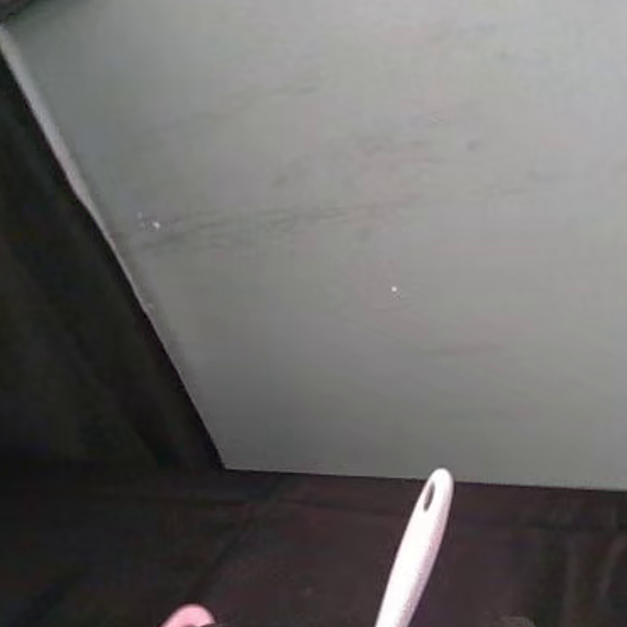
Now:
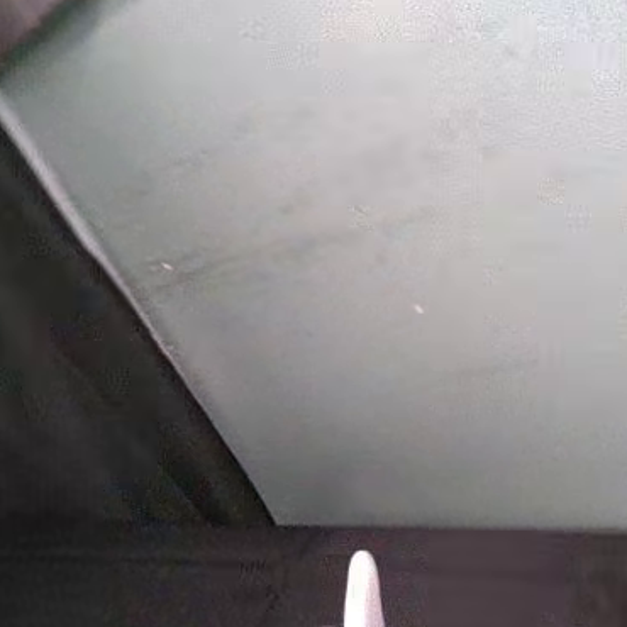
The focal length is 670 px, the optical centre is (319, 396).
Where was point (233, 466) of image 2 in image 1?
[198, 428]
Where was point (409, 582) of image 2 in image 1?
[365, 520]
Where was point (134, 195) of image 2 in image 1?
[132, 152]
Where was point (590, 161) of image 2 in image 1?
[565, 165]
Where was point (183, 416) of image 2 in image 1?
[156, 373]
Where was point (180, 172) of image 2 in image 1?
[180, 133]
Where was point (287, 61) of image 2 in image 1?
[296, 39]
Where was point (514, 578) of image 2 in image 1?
[461, 521]
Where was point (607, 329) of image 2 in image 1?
[564, 323]
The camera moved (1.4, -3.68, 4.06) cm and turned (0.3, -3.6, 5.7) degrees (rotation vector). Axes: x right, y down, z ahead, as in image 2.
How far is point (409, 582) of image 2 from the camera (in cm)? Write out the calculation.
Same point in image 1: (365, 520)
Lens distortion: small
With the camera's turn undone = (365, 520) rotated by (-0.3, 3.6, -5.7) degrees = (420, 517)
Disparity in y = 517 - 582 = -65 px
Pixels from centre = 517 - 396 = 121 px
Depth = (focal length * move down - pixels from centre * move ahead) / disparity = (670 * (-3.68) - 121 * 4.06) / (-65) = (-2465.6 - 491.26) / (-65) = -2956.86 / (-65) = 45.5 cm
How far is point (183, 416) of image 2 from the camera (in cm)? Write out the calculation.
Same point in image 1: (156, 373)
Lens distortion: small
With the camera's turn undone = (156, 373) rotated by (-0.3, 3.6, -5.7) degrees = (199, 391)
Disparity in y = 391 - 416 = -25 px
Pixels from centre = 391 - 396 = -5 px
Depth = (focal length * move down - pixels from centre * move ahead) / disparity = (670 * (-3.68) - (-5) * 4.06) / (-25) = (-2465.6 - (-20.3)) / (-25) = -2445.3 / (-25) = 97.8 cm
